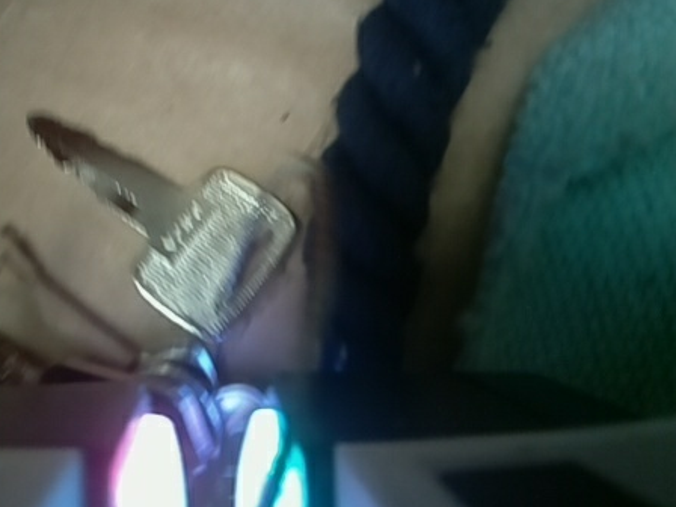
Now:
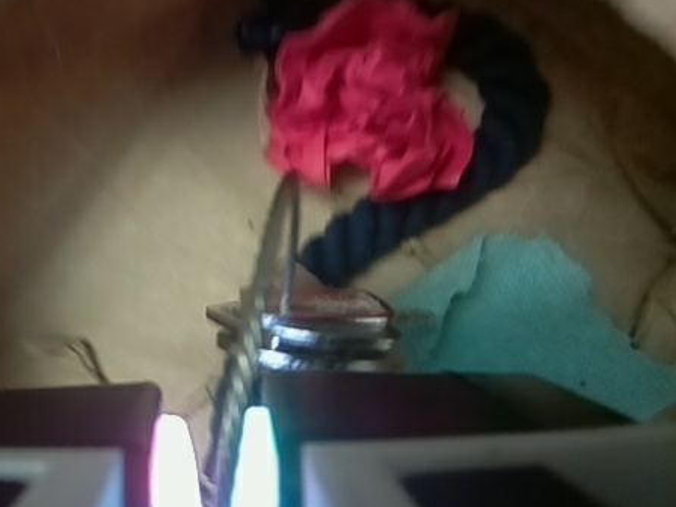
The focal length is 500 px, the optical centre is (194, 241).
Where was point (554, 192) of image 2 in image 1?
out of view
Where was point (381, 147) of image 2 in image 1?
out of view
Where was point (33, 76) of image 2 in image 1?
out of view
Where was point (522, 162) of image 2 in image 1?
out of view
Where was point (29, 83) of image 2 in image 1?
out of view
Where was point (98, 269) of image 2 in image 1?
[0, 83]
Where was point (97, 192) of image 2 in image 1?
out of view
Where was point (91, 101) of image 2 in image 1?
out of view
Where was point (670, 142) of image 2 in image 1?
out of view
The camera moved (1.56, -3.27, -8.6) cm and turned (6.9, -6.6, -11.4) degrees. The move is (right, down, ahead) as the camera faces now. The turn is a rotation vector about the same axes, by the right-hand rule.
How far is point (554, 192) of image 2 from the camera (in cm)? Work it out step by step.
Same point in image 1: out of view, so can't triangulate
Depth by eye ≈ 14.7 cm
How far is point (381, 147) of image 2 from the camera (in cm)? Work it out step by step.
Same point in image 1: out of view, so can't triangulate
Depth by eye ≈ 13.5 cm
